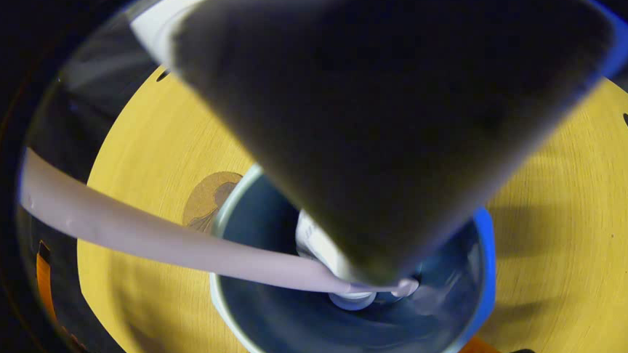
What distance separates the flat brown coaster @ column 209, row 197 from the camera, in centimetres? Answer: It's roughly 19.6 cm from the lens.
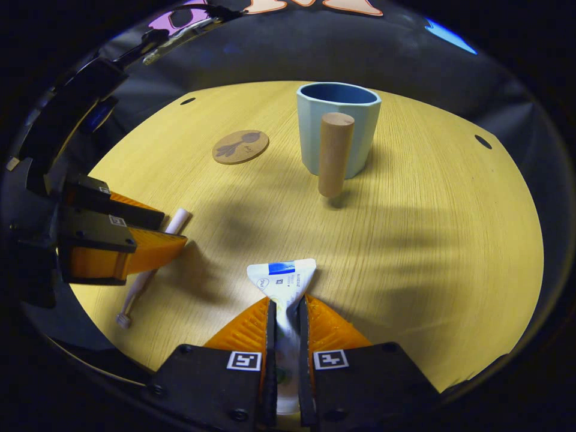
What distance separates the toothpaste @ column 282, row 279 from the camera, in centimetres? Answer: It's roughly 13.3 cm from the lens.
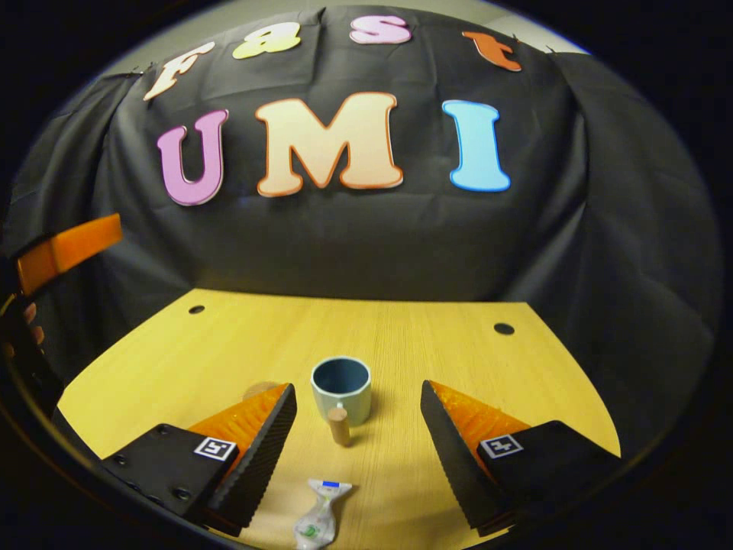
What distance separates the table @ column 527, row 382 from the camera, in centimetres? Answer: It's roughly 33.6 cm from the lens.
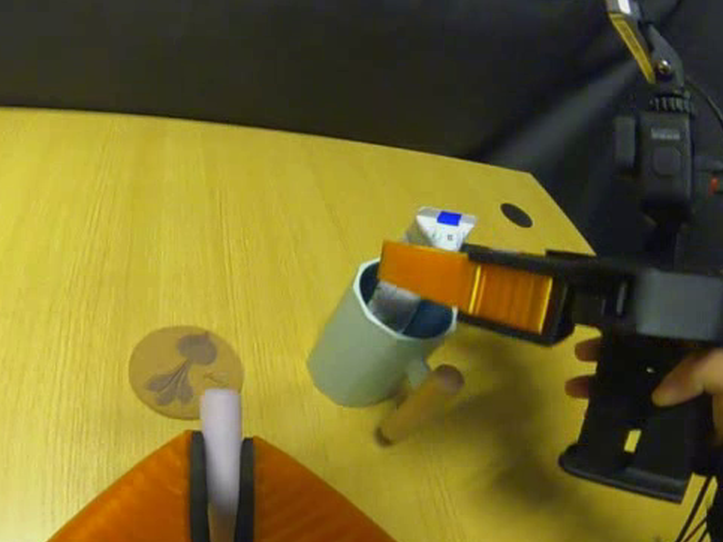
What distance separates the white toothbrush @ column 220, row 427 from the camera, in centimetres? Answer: It's roughly 13.7 cm from the lens.
